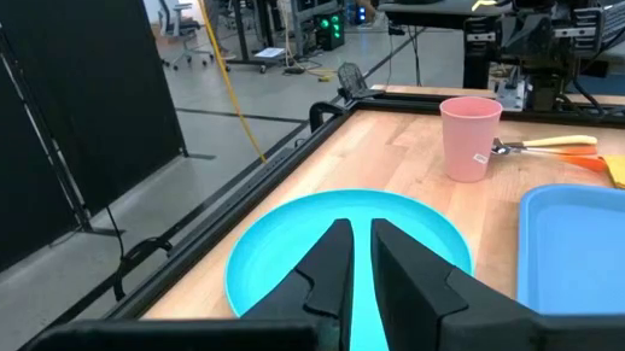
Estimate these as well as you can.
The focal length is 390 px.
How should the TCP move vertically in its camera image, up or down, to point straight at the tray at pixel (611,241)? down
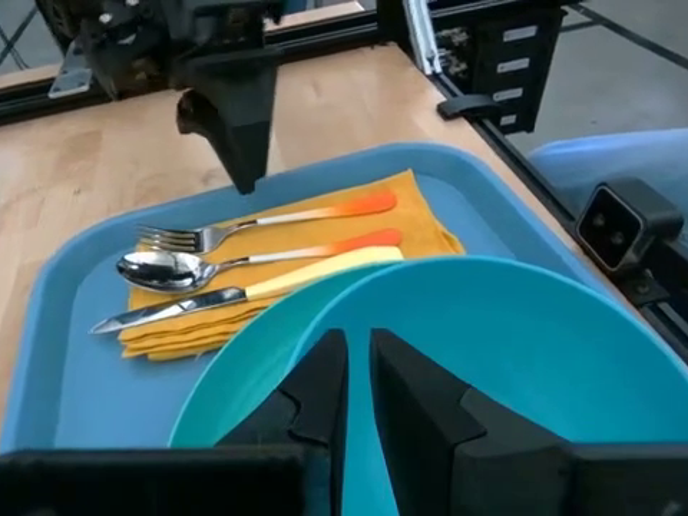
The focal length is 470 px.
How should the TCP move vertically in its camera image, up or down, to point straight at the tray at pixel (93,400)? down
